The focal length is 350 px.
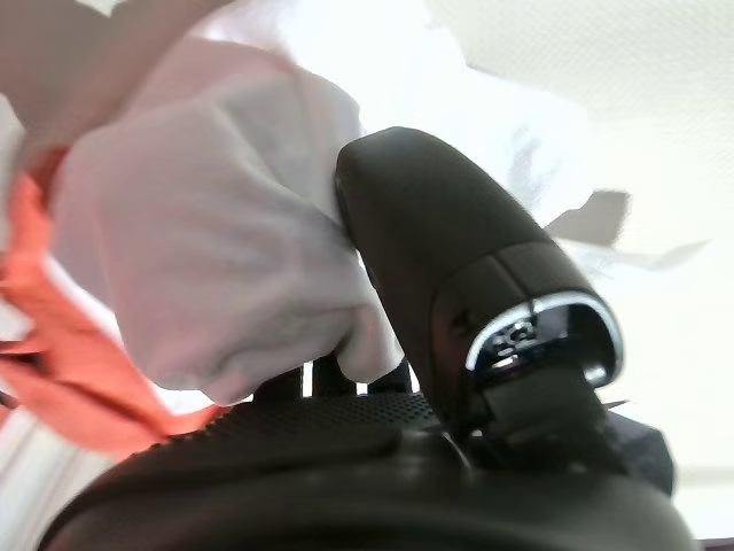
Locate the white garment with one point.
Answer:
[219, 254]

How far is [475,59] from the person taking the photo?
0.142 meters

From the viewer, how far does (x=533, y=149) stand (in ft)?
0.432

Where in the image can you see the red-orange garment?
(69, 346)

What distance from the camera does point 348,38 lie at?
108mm
